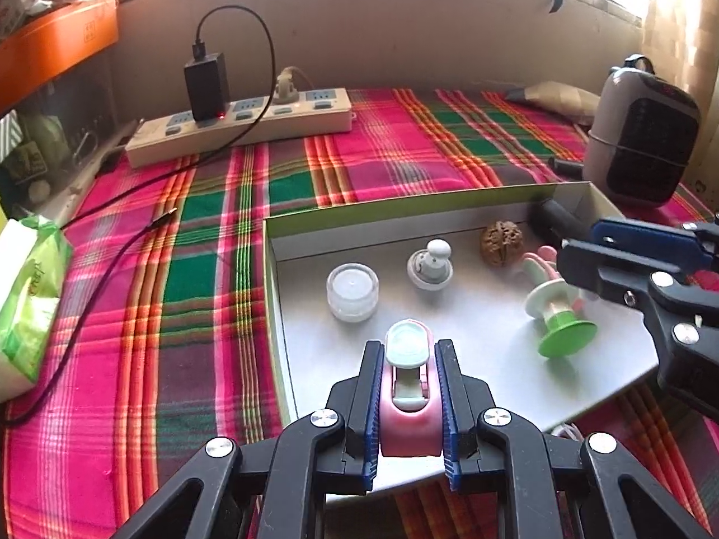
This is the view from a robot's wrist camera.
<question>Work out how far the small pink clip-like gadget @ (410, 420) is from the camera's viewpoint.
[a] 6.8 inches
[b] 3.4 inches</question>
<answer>b</answer>
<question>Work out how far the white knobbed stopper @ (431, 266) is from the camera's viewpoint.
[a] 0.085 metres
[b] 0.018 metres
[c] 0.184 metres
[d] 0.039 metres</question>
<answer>c</answer>
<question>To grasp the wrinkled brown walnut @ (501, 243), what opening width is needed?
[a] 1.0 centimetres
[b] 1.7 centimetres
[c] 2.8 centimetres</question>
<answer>c</answer>
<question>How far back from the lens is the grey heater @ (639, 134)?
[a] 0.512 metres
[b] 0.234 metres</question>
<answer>b</answer>
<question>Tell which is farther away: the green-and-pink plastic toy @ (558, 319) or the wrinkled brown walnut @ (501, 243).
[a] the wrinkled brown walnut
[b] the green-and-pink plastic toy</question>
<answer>a</answer>
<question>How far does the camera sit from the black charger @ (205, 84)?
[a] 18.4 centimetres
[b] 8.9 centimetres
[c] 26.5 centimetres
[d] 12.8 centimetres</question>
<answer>c</answer>
